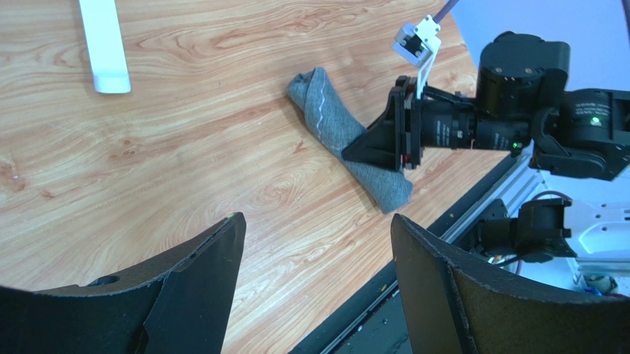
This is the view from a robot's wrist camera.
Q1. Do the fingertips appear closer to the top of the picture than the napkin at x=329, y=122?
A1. no

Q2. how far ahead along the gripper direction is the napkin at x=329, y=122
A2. 23.0 cm

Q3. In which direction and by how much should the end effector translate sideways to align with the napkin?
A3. right 1.1 cm

